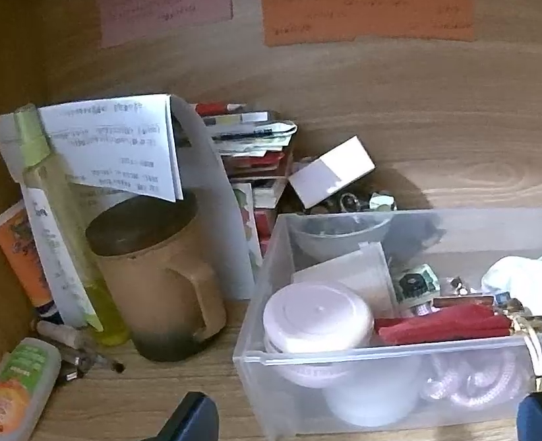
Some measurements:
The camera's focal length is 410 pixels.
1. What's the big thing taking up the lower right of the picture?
A clear plastic bin full of odds and ends
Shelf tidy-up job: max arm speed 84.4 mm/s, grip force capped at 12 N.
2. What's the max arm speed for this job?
The max arm speed is 84.4 mm/s.
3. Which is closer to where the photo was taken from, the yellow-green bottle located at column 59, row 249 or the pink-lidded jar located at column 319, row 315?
pink-lidded jar
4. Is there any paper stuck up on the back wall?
Yes, there are sheets of paper on the wall at the top.
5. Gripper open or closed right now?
The gripper is open, with its dark tips well apart at the bottom edge.
